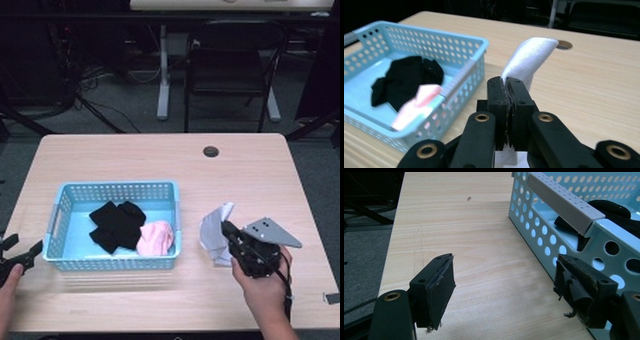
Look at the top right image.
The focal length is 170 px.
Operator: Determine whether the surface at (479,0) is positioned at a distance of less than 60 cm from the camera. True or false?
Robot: False.
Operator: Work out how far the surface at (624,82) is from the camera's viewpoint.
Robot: Roughly 32.7 cm.
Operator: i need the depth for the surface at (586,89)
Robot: Roughly 31.8 cm.
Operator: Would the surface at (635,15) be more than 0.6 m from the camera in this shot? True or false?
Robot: True.
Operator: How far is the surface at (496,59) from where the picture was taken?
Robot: Roughly 39.9 cm.
